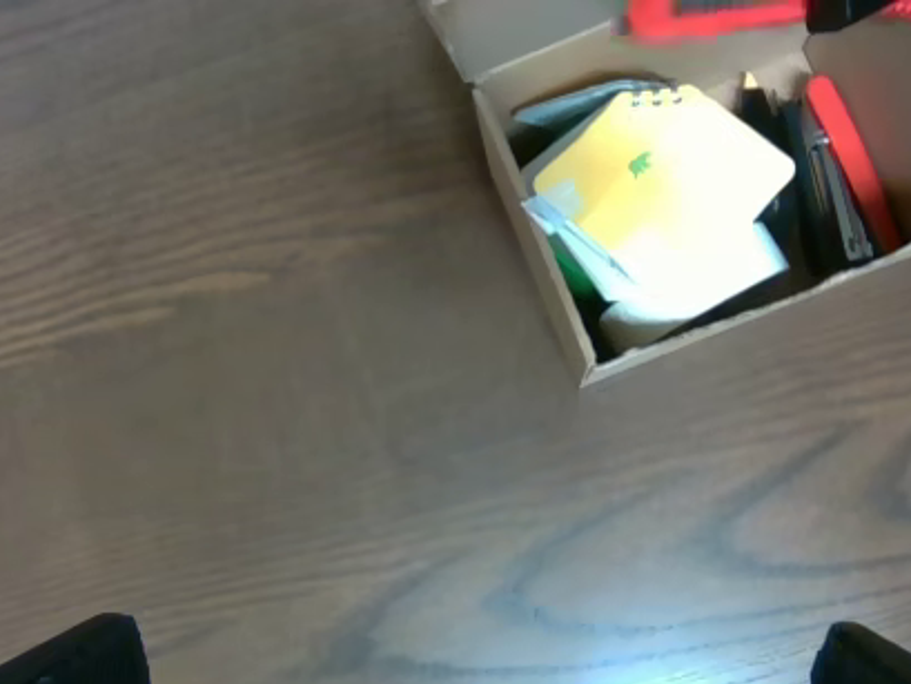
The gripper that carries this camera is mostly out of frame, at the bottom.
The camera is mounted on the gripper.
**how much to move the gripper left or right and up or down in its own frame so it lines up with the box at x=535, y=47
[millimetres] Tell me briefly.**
The gripper should go 28 millimetres right and 73 millimetres up.

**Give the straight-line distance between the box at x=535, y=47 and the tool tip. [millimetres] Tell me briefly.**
The box at x=535, y=47 is 291 millimetres away.

